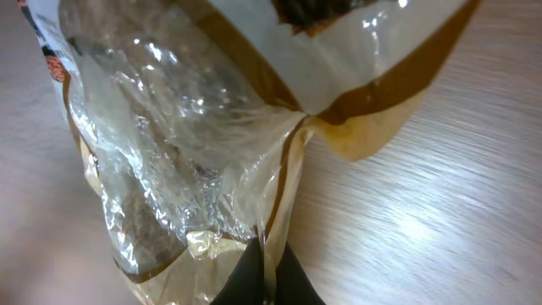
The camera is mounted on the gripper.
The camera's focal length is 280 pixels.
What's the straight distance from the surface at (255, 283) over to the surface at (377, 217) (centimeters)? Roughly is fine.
About 8 centimeters apart.

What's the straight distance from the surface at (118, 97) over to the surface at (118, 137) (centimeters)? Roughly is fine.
About 2 centimeters apart.

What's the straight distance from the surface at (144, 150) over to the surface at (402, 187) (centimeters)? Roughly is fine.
About 11 centimeters apart.

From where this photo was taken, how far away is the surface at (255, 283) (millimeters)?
Its depth is about 64 millimeters.

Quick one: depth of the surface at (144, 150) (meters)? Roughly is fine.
The surface at (144, 150) sits about 0.12 meters away.

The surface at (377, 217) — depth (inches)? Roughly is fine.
Somewhere near 5 inches.

